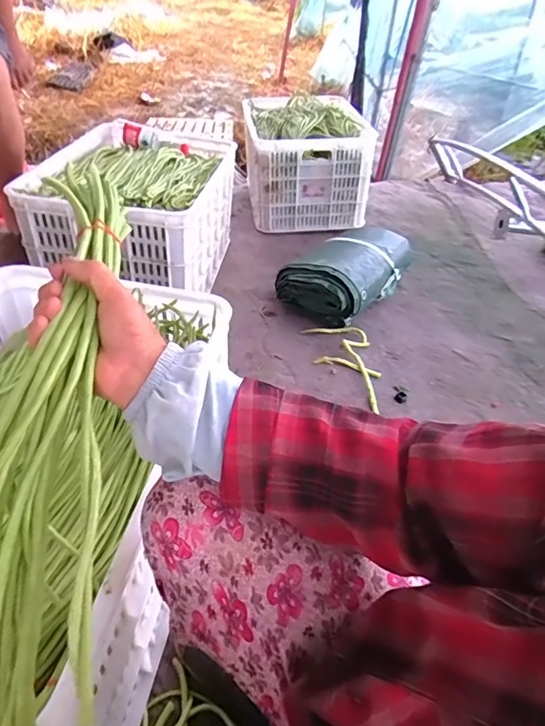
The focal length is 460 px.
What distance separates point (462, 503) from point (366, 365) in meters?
0.898

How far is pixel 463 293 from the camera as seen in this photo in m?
1.487

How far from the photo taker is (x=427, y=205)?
1.963 metres

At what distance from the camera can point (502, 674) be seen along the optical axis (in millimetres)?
236

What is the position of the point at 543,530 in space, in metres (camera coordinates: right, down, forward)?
(0.133, 0.082, 0.226)

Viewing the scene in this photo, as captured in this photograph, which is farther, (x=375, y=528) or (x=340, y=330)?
(x=340, y=330)

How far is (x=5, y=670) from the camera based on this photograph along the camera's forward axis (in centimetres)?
30.4

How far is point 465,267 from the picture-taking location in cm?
161.0

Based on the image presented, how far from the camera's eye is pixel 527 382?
1.186 m

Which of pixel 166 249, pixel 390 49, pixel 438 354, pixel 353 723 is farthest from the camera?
pixel 390 49

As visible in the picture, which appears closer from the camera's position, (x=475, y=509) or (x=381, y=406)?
(x=475, y=509)

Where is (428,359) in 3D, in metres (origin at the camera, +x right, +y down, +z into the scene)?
(0.411, -0.010, 1.218)

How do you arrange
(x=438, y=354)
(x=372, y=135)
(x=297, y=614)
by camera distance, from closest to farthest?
(x=297, y=614) → (x=438, y=354) → (x=372, y=135)

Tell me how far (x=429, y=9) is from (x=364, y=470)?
2.333 m

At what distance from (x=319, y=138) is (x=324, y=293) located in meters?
0.587

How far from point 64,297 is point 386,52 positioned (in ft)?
8.400

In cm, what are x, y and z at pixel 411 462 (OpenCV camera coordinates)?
(9.2, 6.6, 30.6)

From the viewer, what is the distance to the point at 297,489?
0.329 m

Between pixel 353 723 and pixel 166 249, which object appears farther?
pixel 166 249

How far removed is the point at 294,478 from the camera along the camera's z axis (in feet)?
1.078

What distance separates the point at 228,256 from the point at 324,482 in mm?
1295

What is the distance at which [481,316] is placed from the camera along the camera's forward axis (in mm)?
1401

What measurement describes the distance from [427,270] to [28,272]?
1.222 m
